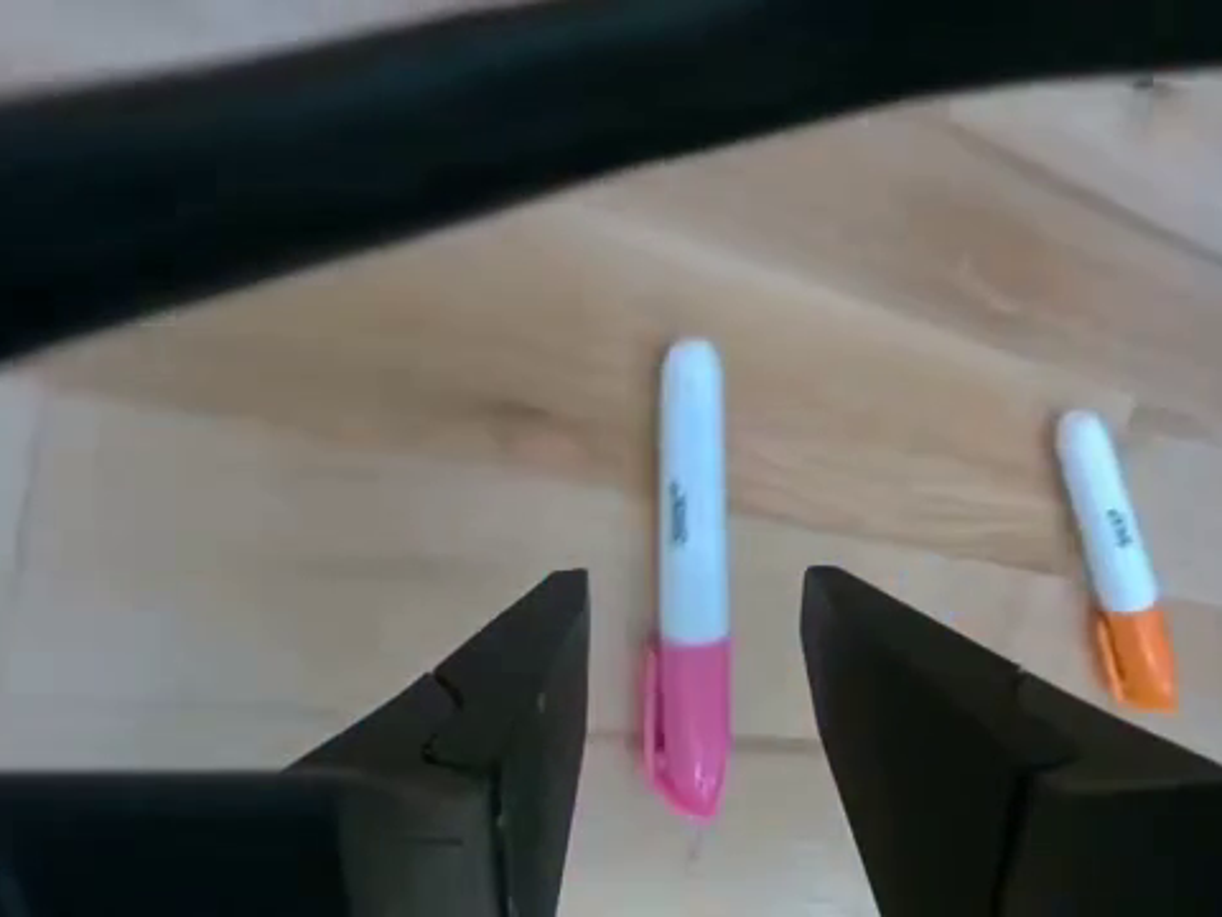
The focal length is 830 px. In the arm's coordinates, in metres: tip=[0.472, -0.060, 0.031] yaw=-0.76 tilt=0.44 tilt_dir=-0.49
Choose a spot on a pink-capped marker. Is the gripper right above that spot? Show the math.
Pink-capped marker: pixel (683, 584)
Spot straight below the gripper: (598, 531)
Error right in the image ~ 0.013 m
Error up in the image ~ -0.010 m
Image right, in the arm's axes = (cos(yaw), sin(yaw)) = (cos(-0.76), sin(-0.76)) = (0.725, -0.689)
Image up, in the arm's axes = (-sin(yaw), cos(yaw)) = (0.689, 0.725)
Move = error right * image right + error up * image up = 0.013 * (0.725, -0.689) + (-0.010) * (0.689, 0.725) = (0.003, -0.016) m
Goal = tip + move = (0.472, -0.060) + (0.003, -0.016) = (0.475, -0.076) m
Length of the move = sqrt(0.003**2 + (-0.016)**2) = 0.016 m
Lined up (within 0.02 m)? 0.016 < 0.02, so yes
